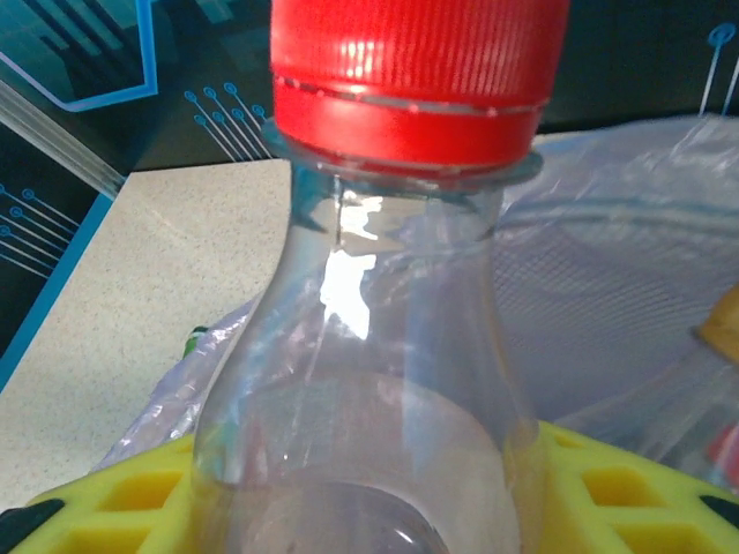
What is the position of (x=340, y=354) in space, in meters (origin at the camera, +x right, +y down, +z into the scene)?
(-0.006, 0.013, 0.083)

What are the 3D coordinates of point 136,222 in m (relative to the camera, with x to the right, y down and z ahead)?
(-0.389, -0.099, 0.746)

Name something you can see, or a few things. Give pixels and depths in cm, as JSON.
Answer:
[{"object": "red-capped bottle", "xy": [370, 346], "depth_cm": 8.3}]

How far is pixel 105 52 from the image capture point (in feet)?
1.905

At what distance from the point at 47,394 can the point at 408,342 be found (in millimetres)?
727

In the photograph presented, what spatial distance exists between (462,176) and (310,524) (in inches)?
2.44

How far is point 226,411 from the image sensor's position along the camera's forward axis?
82 millimetres

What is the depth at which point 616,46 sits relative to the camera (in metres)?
0.404

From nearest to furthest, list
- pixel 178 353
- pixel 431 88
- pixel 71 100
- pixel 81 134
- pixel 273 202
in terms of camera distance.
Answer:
pixel 431 88 → pixel 178 353 → pixel 273 202 → pixel 71 100 → pixel 81 134

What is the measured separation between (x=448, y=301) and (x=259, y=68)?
0.539 metres

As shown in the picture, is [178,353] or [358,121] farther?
[178,353]

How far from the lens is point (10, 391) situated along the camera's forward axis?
0.664 metres

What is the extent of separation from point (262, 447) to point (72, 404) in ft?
2.172

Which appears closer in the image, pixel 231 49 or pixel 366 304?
pixel 366 304

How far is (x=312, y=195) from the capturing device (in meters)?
0.082

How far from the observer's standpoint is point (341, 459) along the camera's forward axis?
7.4 cm

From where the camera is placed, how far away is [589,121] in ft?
1.577

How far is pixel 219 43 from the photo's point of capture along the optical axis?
1.706 feet
